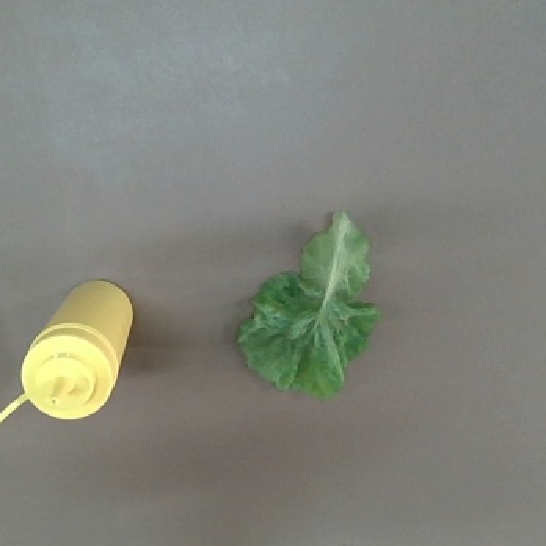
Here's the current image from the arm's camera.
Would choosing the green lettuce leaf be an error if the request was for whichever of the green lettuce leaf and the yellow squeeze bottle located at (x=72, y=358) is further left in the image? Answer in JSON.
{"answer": "yes"}
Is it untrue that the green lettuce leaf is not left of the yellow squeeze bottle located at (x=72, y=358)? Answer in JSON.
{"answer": "no"}
